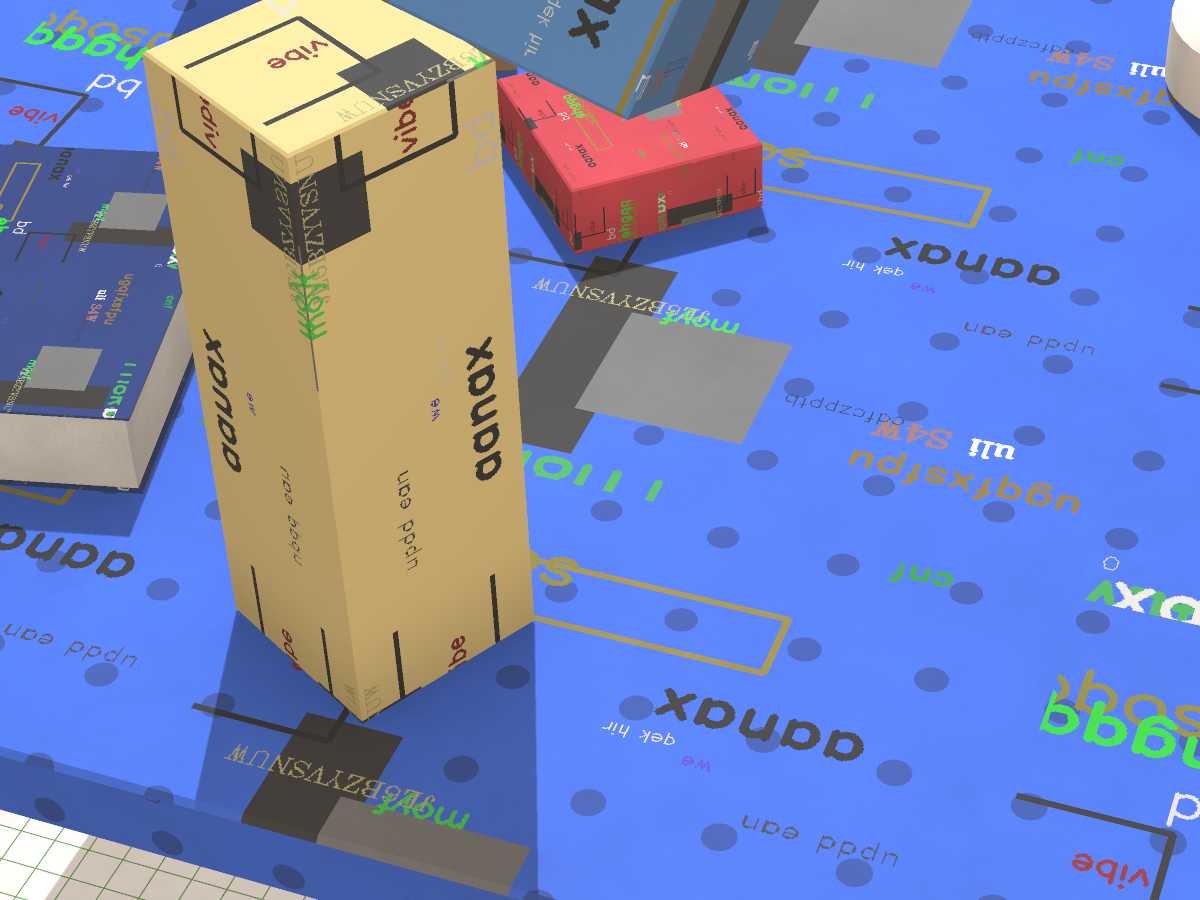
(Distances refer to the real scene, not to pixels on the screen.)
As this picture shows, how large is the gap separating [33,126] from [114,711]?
33.3 cm

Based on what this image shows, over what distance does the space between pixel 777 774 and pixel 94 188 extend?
0.356 meters

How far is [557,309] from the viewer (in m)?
0.968

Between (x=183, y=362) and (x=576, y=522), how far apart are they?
0.162 metres

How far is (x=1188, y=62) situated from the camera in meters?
1.033

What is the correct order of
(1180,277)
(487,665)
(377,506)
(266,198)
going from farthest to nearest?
(1180,277), (487,665), (377,506), (266,198)

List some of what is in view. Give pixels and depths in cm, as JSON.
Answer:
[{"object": "box", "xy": [351, 333], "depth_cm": 72.7}]

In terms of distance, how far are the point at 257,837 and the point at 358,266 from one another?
182 millimetres

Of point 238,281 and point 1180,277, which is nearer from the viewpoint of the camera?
point 238,281

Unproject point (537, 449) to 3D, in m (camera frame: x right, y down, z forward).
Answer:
(-0.021, 0.000, 0.910)

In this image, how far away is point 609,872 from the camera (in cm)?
76.7

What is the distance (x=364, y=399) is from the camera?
0.744 m

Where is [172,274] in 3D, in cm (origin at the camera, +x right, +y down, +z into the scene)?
(-14.9, -6.1, 93.8)

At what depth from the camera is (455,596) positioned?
2.669 ft

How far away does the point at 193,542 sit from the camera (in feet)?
2.888

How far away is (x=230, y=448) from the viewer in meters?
0.798

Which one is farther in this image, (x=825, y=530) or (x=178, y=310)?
(x=178, y=310)

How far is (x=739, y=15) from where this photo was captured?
61.1 cm
